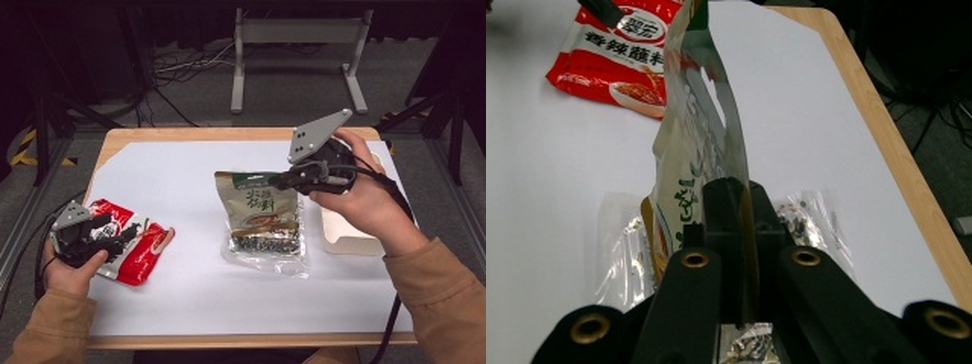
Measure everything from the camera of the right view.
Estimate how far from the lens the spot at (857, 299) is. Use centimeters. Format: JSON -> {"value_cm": 6.0}
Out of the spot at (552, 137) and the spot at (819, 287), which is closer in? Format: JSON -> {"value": "spot at (819, 287)"}
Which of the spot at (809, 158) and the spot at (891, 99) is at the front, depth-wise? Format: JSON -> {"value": "spot at (809, 158)"}
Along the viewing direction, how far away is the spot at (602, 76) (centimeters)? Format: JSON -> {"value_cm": 36.7}
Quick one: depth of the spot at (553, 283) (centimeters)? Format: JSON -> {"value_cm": 28.6}
